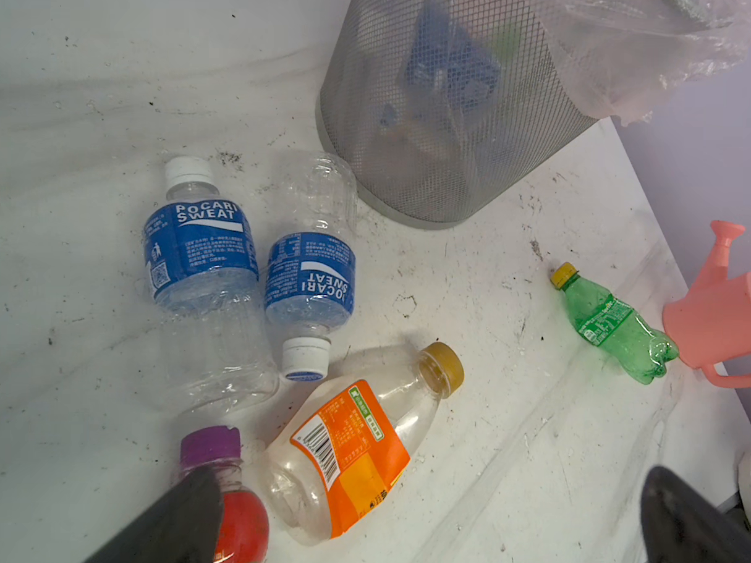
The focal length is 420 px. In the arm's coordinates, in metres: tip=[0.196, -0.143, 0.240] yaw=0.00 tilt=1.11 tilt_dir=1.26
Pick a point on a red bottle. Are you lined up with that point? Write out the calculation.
Red bottle: at (238, 525)
Going straight down, the gripper lands at: (256, 520)
Error right in the image ≈ -0.010 m
Error up in the image ≈ -0.002 m
Image right, in the arm's axes = (cos(yaw), sin(yaw)) = (cos(0.00), sin(0.00)) = (1.000, 0.000)
Image up, in the arm's axes = (-sin(yaw), cos(yaw)) = (0.000, 1.000)
Move = error right * image right + error up * image up = -0.010 * (1.000, 0.000) + (-0.002) * (0.000, 1.000) = (-0.010, -0.002) m
Target = tip + move = (0.196, -0.143) + (-0.010, -0.002) = (0.186, -0.145) m
Length of the move = sqrt((-0.010)^2 + (-0.002)^2) = 0.010 m
Lined up (within 0.02 m)? 0.010 < 0.02, so yes
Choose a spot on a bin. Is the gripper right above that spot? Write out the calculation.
Bin: at (431, 102)
Going straight down, the gripper lands at: (256, 520)
Error right in the image ≈ 0.055 m
Error up in the image ≈ 0.253 m
Image right, in the arm's axes = (cos(yaw), sin(yaw)) = (cos(0.00), sin(0.00)) = (1.000, 0.000)
Image up, in the arm's axes = (-sin(yaw), cos(yaw)) = (0.000, 1.000)
Move = error right * image right + error up * image up = 0.055 * (1.000, 0.000) + 0.253 * (0.000, 1.000) = (0.055, 0.253) m
Target = tip + move = (0.196, -0.143) + (0.055, 0.253) = (0.251, 0.110) m
Length of the move = sqrt(0.055^2 + 0.253^2) = 0.259 m
Lined up (within 0.02 m)? 0.259 >= 0.02, so no
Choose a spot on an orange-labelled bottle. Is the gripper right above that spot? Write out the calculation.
Orange-labelled bottle: at (354, 448)
Going straight down, the gripper lands at: (256, 520)
Error right in the image ≈ 0.061 m
Error up in the image ≈ 0.041 m
Image right, in the arm's axes = (cos(yaw), sin(yaw)) = (cos(0.00), sin(0.00)) = (1.000, 0.000)
Image up, in the arm's axes = (-sin(yaw), cos(yaw)) = (0.000, 1.000)
Move = error right * image right + error up * image up = 0.061 * (1.000, 0.000) + 0.041 * (0.000, 1.000) = (0.061, 0.041) m
Target = tip + move = (0.196, -0.143) + (0.061, 0.041) = (0.257, -0.102) m
Length of the move = sqrt(0.061^2 + 0.041^2) = 0.073 m
Lined up (within 0.02 m)? 0.073 >= 0.02, so no
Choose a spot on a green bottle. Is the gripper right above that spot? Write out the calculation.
Green bottle: at (614, 326)
Going straight down, the gripper lands at: (256, 520)
Error right in the image ≈ 0.350 m
Error up in the image ≈ 0.177 m
Image right, in the arm's axes = (cos(yaw), sin(yaw)) = (cos(0.00), sin(0.00)) = (1.000, 0.000)
Image up, in the arm's axes = (-sin(yaw), cos(yaw)) = (0.000, 1.000)
Move = error right * image right + error up * image up = 0.350 * (1.000, 0.000) + 0.177 * (0.000, 1.000) = (0.350, 0.177) m
Target = tip + move = (0.196, -0.143) + (0.350, 0.177) = (0.546, 0.034) m
Length of the move = sqrt(0.350^2 + 0.177^2) = 0.392 m
Lined up (within 0.02 m)? 0.392 >= 0.02, so no
